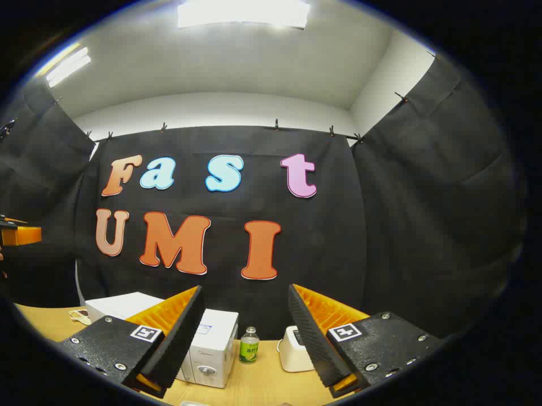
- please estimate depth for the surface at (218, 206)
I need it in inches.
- Roughly 31.2 inches from the viewpoint.
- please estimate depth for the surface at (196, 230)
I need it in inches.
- Roughly 29.1 inches from the viewpoint.
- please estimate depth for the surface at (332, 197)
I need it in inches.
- Roughly 34.9 inches from the viewpoint.
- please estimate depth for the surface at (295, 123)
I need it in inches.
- Roughly 69.1 inches from the viewpoint.
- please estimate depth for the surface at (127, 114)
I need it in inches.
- Roughly 56.2 inches from the viewpoint.
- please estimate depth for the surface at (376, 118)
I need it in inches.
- Roughly 58.1 inches from the viewpoint.
